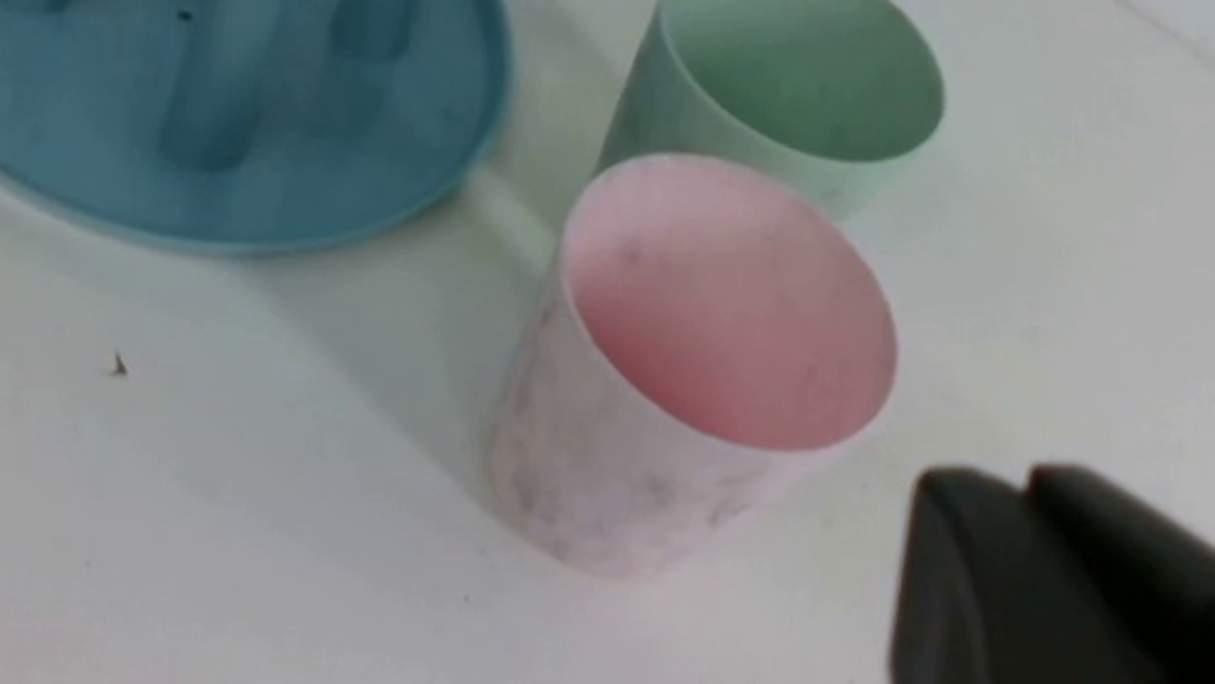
<question>More than 40 millimeters wide: is that true of the pale pink cup seen at (707, 351)?
A: No
B: Yes</question>
<answer>B: Yes</answer>
<question>How far from the camera would you say the green cup seen at (779, 67) is?
A: 1525 millimeters
B: 223 millimeters
C: 423 millimeters
D: 803 millimeters</question>
<answer>C: 423 millimeters</answer>
<question>How long would the pale pink cup seen at (707, 351) be if I held it up to a ruler?
A: 99 millimeters
B: 47 millimeters
C: 68 millimeters
D: 32 millimeters</question>
<answer>A: 99 millimeters</answer>
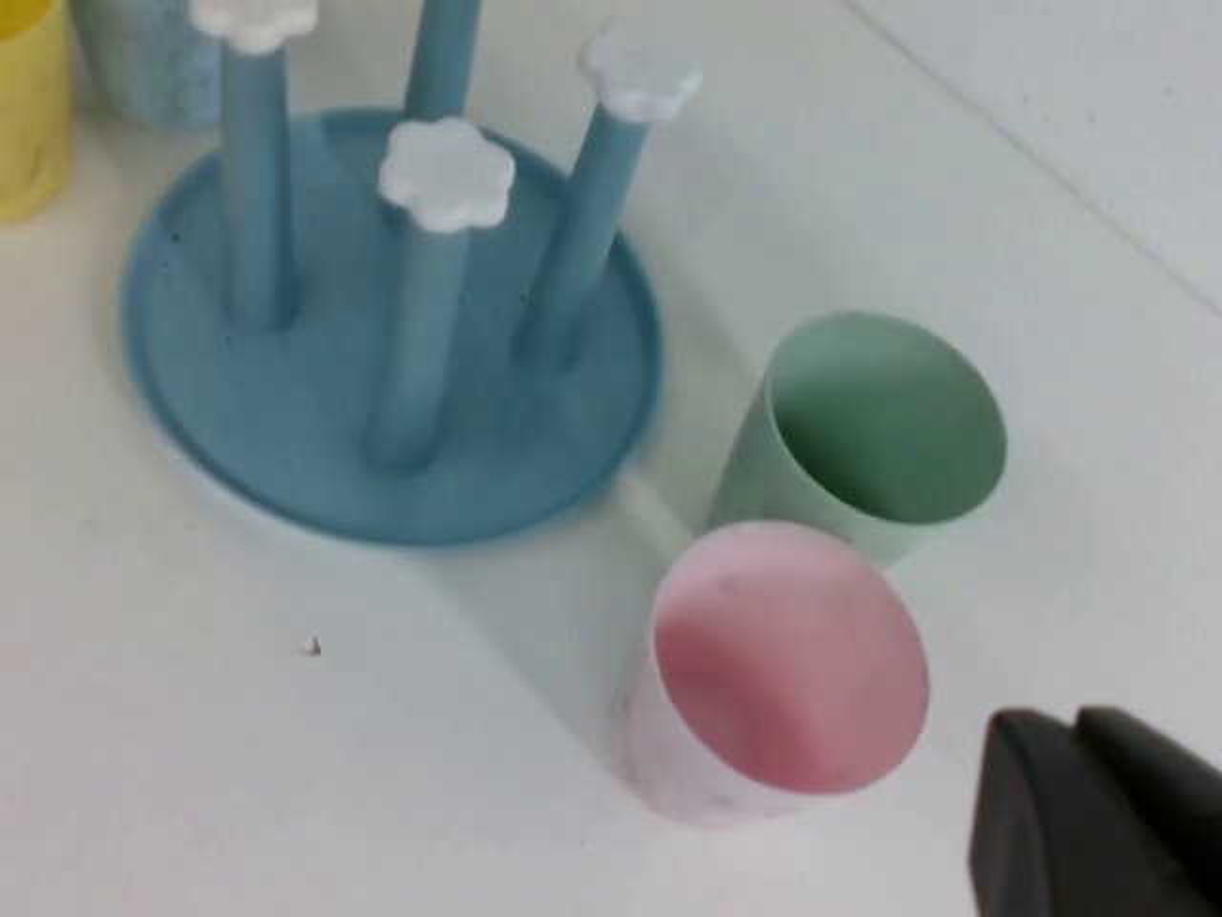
<question>How far from the camera would you say the yellow cup seen at (35, 77) is?
A: 355 millimeters
B: 157 millimeters
C: 236 millimeters</question>
<answer>A: 355 millimeters</answer>
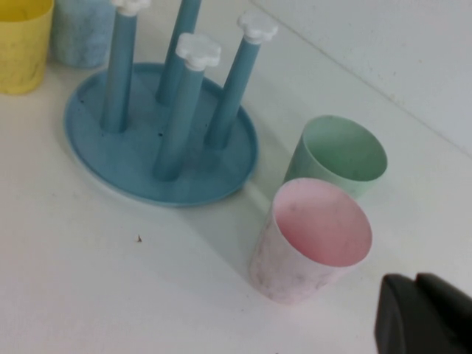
<question>How far from the camera would you say the green cup seen at (338, 153) is?
A: 1921 millimeters
B: 700 millimeters
C: 423 millimeters
D: 1160 millimeters</question>
<answer>C: 423 millimeters</answer>
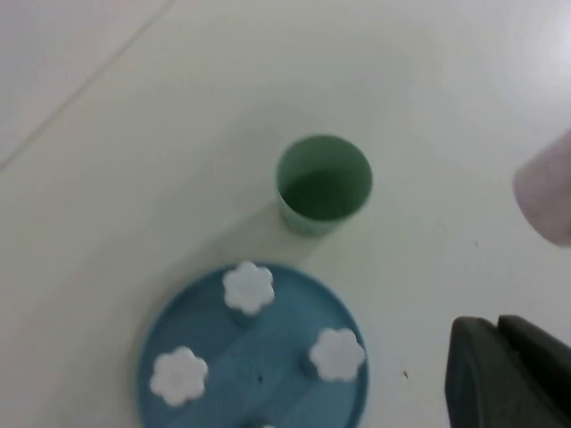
<question>How far from the camera would you say the green cup seen at (324, 178) is?
A: 115 millimeters
B: 483 millimeters
C: 236 millimeters</question>
<answer>B: 483 millimeters</answer>
